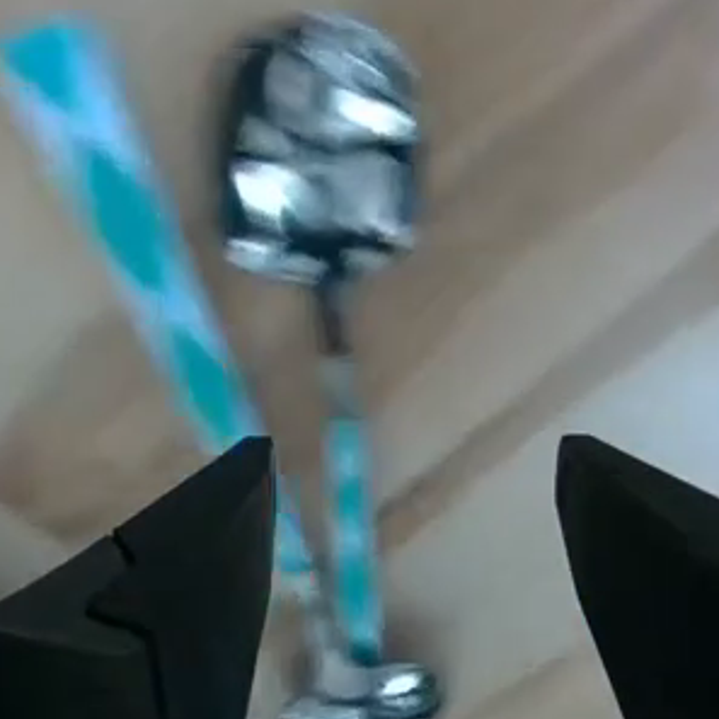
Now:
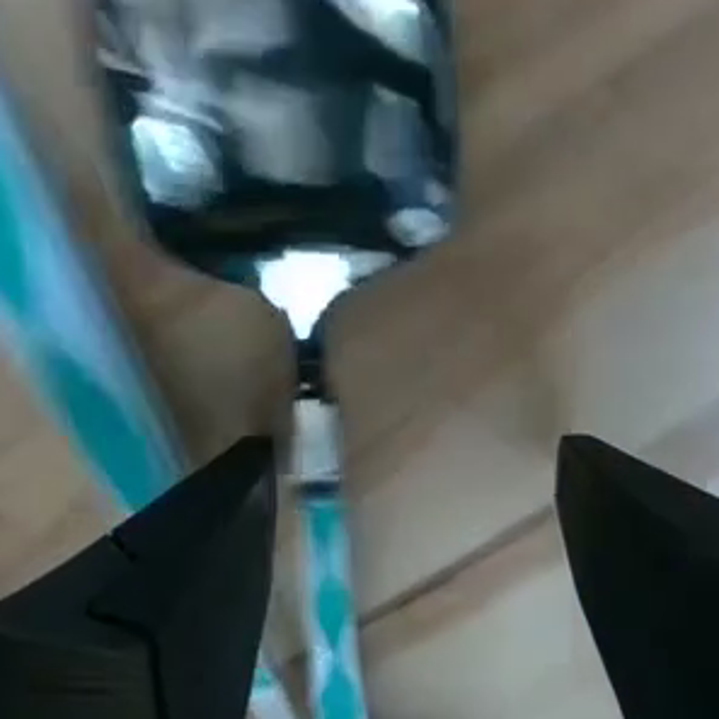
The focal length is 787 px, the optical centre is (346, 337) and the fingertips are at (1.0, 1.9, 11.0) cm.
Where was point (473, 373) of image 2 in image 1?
[438, 328]
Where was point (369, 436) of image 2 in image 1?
[375, 375]
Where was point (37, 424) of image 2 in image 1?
[150, 386]
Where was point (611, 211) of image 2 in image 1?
[509, 221]
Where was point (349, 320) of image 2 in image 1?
[360, 297]
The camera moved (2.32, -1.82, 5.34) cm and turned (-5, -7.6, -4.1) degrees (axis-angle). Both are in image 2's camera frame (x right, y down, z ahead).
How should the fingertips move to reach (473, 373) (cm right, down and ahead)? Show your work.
In image 1: (438, 328)
Lens distortion: small
With the camera's turn undone = (438, 328) rotated by (5, 7.6, 4.1) degrees = (550, 269)
Disparity in y = 269 - 373 = -104 px
Pixels from centre = 269 - 337 = -68 px
Depth = (focal length * move down - pixels from centre * move ahead) / disparity = (787 * (-1.82) - (-68) * 5.34) / (-104) = (-1432.34 - (-363.12)) / (-104) = -1069.22 / (-104) = 10.3 cm
Right of the camera = (x - centre x) * depth / focal length = (473 - 346) * 10.3 / 787 = 1.7 cm
Down from the camera = (y - centre y) * depth / focal length = (373 - 337) * 10.3 / 787 = 0.5 cm
Offset = (right, down, depth) - fingertips = (1.7, 0.5, 10.3) - (1.0, 1.9, 11.0) = (0.7, -1.4, -0.7) cm
Between the fingers? maybe
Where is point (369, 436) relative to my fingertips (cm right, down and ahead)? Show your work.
In image 1: (375, 375)
Lens distortion: small
With the camera's turn undone = (375, 375) rotated by (5, 7.6, 4.1) degrees = (480, 312)
Disparity in y = 312 - 436 = -124 px
Pixels from centre = 312 - 337 = -25 px
Depth = (focal length * move down - pixels from centre * move ahead) / disparity = (787 * (-1.82) - (-25) * 5.34) / (-124) = (-1432.34 - (-133.5)) / (-124) = -1298.84 / (-124) = 10.5 cm
Right of the camera = (x - centre x) * depth / focal length = (369 - 346) * 10.5 / 787 = 0.3 cm
Down from the camera = (y - centre y) * depth / focal length = (436 - 337) * 10.5 / 787 = 1.3 cm
Offset = (right, down, depth) - fingertips = (0.3, 1.3, 10.5) - (1.0, 1.9, 11.0) = (-0.7, -0.6, -0.5) cm
Between the fingers? yes
